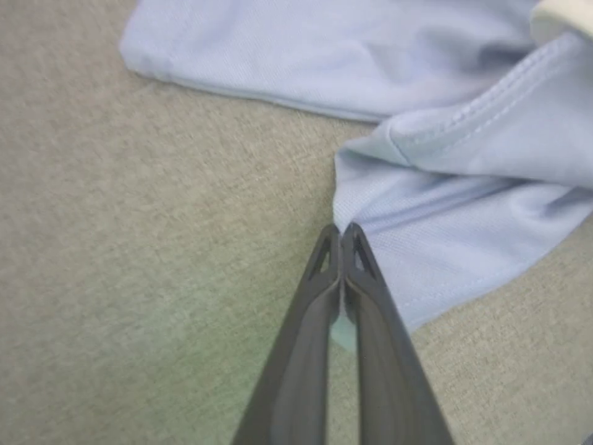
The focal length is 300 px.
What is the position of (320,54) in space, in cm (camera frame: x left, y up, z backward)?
(-1.0, 7.0, -12.2)

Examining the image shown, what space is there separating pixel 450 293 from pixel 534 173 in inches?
2.17

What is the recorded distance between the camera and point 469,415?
4.94 inches

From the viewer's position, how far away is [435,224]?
0.368 ft

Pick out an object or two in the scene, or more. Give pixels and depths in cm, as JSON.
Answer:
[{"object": "garment", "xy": [493, 186], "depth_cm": 11.3}]

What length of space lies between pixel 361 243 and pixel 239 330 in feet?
0.19

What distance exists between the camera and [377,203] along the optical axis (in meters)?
0.11

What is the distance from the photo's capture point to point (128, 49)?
4.53 inches

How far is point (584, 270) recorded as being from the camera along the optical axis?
0.425 ft

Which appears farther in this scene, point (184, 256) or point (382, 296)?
point (184, 256)

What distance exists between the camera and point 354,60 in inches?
4.83

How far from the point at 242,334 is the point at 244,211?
0.05 meters

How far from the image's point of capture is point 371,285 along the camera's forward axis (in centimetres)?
7.7

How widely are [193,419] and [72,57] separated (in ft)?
0.49

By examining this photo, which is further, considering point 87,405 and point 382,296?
point 87,405

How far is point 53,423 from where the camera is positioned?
11.4 centimetres

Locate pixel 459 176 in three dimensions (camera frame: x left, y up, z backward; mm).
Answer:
(-66, 19, -114)

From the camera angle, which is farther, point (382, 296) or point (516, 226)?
point (516, 226)
